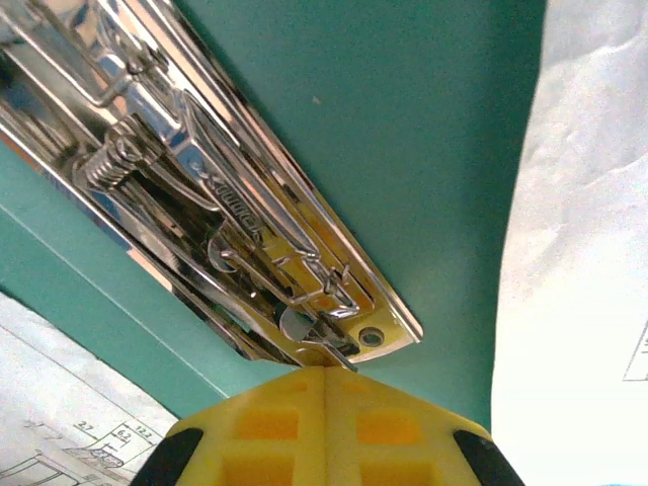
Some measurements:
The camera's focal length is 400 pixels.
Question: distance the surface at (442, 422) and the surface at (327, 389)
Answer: Estimated: 23mm.

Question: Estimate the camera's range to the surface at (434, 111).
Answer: It's roughly 61mm from the lens.

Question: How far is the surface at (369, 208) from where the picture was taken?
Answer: Roughly 72mm from the viewpoint.

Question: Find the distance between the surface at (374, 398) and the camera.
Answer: 75mm.

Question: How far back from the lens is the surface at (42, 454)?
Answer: 132mm or so.

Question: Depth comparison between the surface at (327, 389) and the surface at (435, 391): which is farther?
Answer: The surface at (435, 391) is further away.

